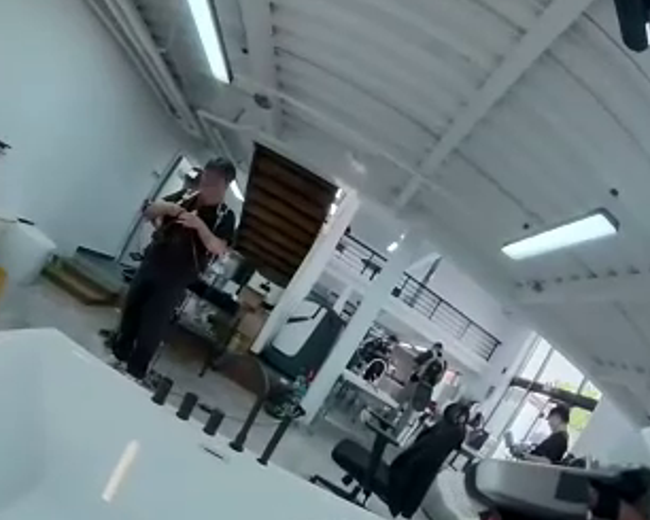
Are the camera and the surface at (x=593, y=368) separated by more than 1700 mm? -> Yep.
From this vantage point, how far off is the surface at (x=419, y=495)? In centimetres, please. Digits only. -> 139.9
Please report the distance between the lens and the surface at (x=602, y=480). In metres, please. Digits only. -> 0.127
